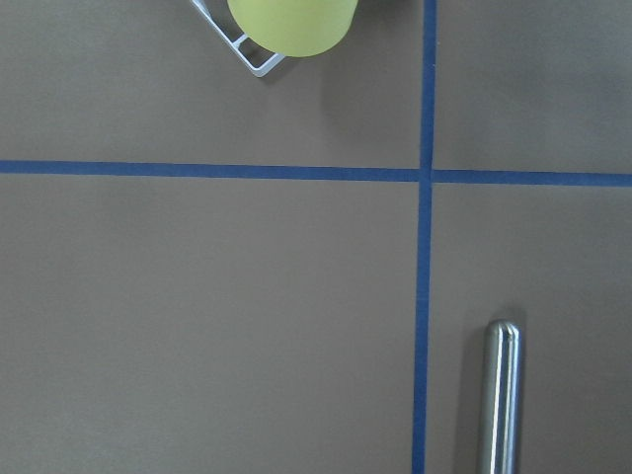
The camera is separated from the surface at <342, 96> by thirty-five centimetres.
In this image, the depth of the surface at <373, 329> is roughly thirty-five centimetres.
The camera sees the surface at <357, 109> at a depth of thirty-five centimetres.
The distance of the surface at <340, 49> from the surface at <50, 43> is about twenty-two centimetres.
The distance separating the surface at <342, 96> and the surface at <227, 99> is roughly nine centimetres.
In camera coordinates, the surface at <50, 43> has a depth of thirty-five centimetres.
